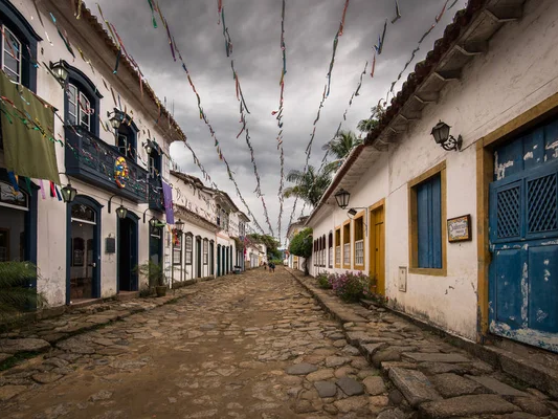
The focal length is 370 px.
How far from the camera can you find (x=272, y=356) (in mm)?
4597

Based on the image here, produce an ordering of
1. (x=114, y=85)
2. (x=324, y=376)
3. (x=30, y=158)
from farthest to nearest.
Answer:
(x=114, y=85) → (x=30, y=158) → (x=324, y=376)

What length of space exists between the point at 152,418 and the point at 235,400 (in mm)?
705

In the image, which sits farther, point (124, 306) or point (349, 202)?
point (349, 202)

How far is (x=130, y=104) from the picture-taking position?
10580 mm

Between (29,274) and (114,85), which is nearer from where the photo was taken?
(29,274)

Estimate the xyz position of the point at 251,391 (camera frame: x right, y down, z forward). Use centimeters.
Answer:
(-26, 170, 344)

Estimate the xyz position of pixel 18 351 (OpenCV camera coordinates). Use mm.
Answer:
(-3163, 1720, 4385)

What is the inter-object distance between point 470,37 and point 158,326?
6475 millimetres

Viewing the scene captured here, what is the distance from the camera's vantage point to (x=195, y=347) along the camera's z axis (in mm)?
5163

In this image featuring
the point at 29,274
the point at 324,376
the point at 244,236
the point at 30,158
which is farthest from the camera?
the point at 244,236

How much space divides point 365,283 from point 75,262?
9425 mm

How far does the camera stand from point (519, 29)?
11.7 feet

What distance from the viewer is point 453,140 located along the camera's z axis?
476 cm

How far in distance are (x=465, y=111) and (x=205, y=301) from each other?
853 centimetres

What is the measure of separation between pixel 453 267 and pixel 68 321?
6.34 m

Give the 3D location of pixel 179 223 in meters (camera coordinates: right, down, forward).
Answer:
(-4.04, 0.57, 14.81)

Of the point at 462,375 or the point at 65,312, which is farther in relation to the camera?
the point at 65,312

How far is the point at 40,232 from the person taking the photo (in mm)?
6756

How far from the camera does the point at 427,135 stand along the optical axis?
5688 mm

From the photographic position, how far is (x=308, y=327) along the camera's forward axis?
639 centimetres

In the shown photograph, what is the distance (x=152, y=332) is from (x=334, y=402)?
4023 mm

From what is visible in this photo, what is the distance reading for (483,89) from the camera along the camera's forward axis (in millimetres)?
4176
